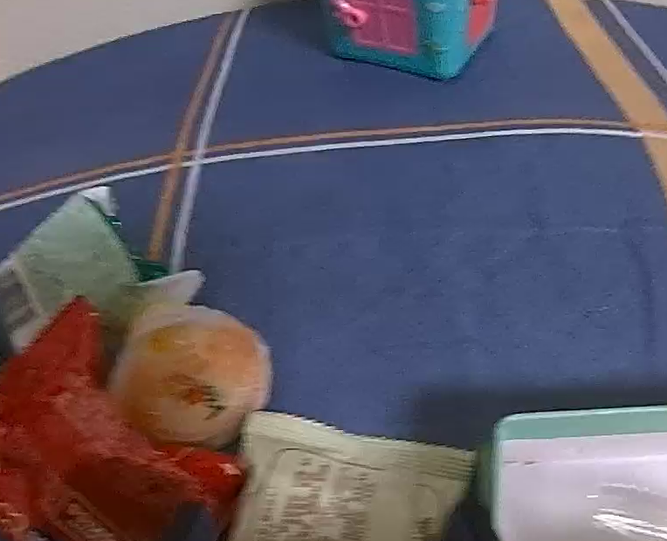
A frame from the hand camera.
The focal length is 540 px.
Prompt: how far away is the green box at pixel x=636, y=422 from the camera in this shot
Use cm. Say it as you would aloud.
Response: Twelve centimetres

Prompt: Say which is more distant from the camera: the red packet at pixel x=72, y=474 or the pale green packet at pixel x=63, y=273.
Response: The pale green packet

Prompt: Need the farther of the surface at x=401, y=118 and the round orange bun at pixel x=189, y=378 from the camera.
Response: The surface at x=401, y=118

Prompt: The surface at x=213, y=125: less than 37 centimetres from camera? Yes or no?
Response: Yes

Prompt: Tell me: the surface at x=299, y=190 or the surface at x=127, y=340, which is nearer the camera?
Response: The surface at x=127, y=340

